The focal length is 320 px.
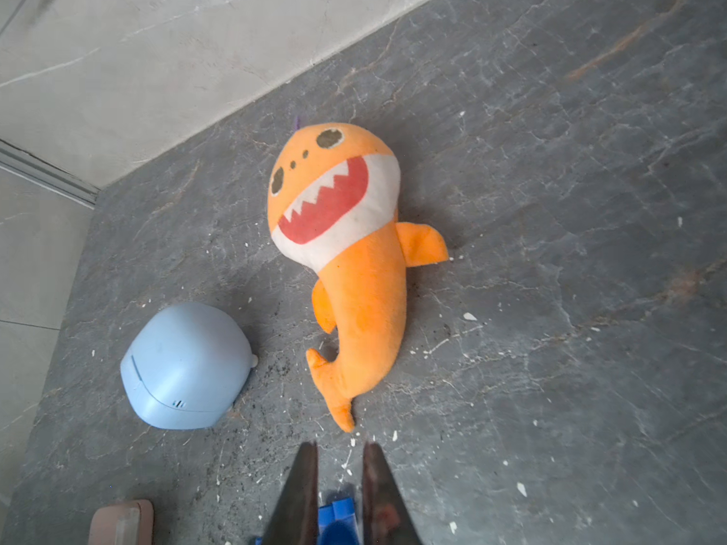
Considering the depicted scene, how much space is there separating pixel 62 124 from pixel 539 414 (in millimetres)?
792

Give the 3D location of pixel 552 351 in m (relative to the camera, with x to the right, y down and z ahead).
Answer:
(0.123, 0.049, 0.220)

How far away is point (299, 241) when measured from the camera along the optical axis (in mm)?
251

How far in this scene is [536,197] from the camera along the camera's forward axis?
253mm

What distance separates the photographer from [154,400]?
24.9 centimetres

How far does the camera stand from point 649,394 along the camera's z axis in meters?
0.194

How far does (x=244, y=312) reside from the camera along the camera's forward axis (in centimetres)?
35.8

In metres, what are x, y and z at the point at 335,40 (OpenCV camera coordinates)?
(-0.038, -0.282, 0.418)

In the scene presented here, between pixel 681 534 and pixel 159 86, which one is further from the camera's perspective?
pixel 159 86

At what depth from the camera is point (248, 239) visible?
390 millimetres

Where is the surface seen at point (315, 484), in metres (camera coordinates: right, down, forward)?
(-0.012, 0.047, 0.076)

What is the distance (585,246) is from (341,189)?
17.2 cm

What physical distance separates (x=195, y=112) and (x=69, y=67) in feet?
0.565

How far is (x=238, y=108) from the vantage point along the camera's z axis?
1.608 ft

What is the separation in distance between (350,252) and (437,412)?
0.127 metres

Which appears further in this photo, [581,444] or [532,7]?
[532,7]

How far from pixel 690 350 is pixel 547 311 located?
70mm

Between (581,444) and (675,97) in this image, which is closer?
(581,444)

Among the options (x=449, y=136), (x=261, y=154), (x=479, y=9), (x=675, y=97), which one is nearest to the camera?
(x=675, y=97)

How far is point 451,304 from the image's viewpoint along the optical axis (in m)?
0.258

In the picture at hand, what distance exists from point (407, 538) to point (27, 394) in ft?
2.656

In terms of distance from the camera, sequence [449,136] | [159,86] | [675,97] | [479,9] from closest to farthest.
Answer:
[675,97] → [449,136] → [479,9] → [159,86]

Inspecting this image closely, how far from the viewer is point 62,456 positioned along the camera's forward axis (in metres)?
0.443
